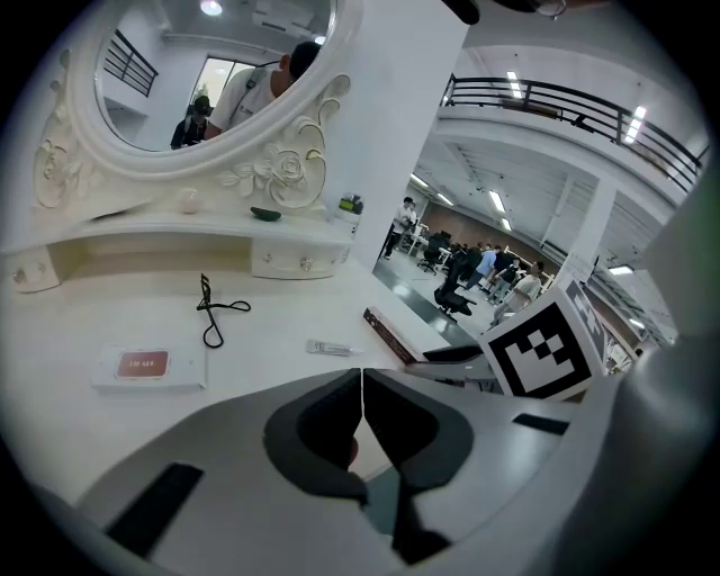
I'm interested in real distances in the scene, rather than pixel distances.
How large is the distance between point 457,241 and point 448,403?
4.956m

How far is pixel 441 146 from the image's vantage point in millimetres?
2394

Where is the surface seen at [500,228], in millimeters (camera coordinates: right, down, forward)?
(3872, -1591, 3782)

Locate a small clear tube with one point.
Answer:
(332, 350)

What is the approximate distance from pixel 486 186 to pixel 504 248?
1800mm

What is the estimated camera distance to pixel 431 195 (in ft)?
12.785

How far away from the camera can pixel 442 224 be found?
13.792 feet

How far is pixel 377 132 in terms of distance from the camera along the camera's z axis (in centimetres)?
34.8

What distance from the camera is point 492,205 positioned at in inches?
133.94

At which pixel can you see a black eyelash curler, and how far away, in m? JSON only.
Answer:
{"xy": [206, 305], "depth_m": 0.167}

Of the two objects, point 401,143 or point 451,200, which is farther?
point 451,200

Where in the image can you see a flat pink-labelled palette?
[147, 366]

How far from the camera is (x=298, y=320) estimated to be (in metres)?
0.227

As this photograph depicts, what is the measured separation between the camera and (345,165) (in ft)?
1.182

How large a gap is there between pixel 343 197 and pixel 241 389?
1.352 feet

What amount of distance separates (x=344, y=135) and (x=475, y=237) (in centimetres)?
492.2

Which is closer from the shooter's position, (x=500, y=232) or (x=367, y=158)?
(x=367, y=158)

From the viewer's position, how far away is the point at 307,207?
0.350 m

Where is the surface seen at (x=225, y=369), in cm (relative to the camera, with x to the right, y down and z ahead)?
(-13.1, 8.1, 13.1)

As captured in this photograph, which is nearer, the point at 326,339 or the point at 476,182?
the point at 326,339
